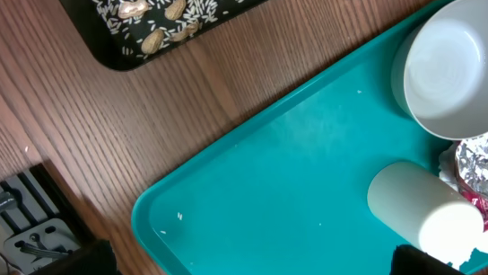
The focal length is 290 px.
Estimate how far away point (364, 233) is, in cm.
33.8
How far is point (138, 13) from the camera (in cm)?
25.9
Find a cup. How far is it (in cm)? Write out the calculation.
Position in the image: (415, 204)
Edges: (405, 239), (446, 184)
Apparent span = sqrt((446 - 405)^2 + (239 - 184)^2) = 69 px
Real span ≈ 6.1 cm
Distance = focal length * real span / apparent span = 290 * 6.1 / 69 = 25.6 cm
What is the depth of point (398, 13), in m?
0.277
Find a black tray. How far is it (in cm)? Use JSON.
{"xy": [116, 48], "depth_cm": 26.5}
